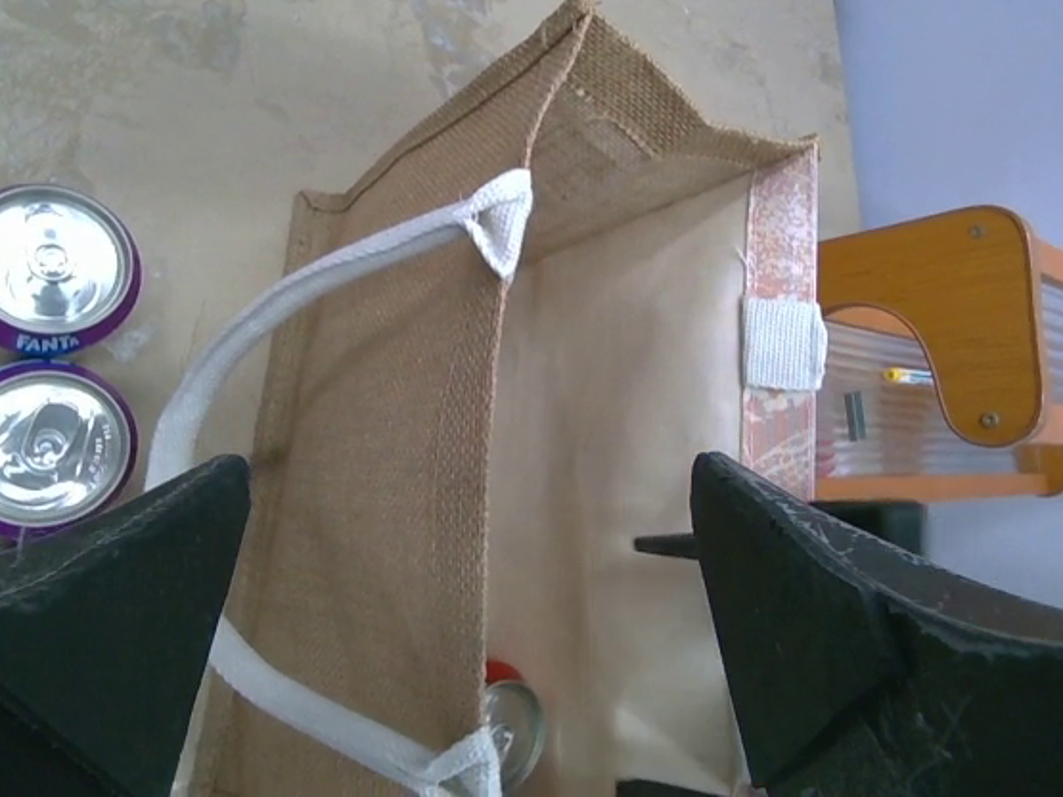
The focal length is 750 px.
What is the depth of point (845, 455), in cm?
49.9
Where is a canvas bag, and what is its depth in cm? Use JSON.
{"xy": [416, 414], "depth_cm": 25.5}
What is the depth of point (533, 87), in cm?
26.1
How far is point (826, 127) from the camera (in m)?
0.841
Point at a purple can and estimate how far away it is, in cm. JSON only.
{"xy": [43, 271], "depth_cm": 26.4}
